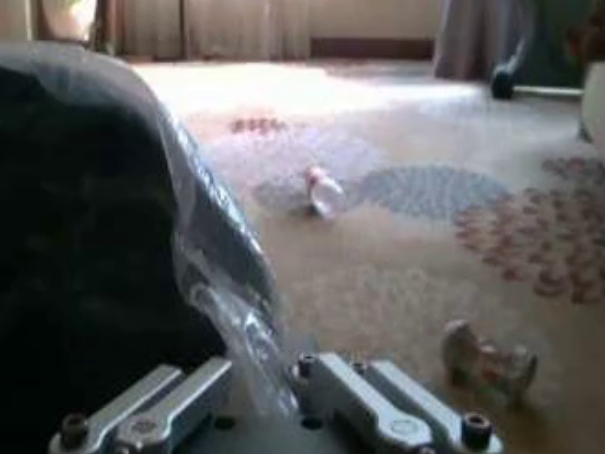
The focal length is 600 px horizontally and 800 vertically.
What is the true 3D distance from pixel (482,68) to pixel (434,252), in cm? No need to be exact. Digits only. 183
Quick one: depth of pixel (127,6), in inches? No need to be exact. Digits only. 149
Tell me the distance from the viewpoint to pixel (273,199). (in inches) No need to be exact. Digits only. 58
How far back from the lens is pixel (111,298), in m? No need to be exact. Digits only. 0.22
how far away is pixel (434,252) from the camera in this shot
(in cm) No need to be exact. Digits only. 122
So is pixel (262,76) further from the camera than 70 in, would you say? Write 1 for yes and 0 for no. 1
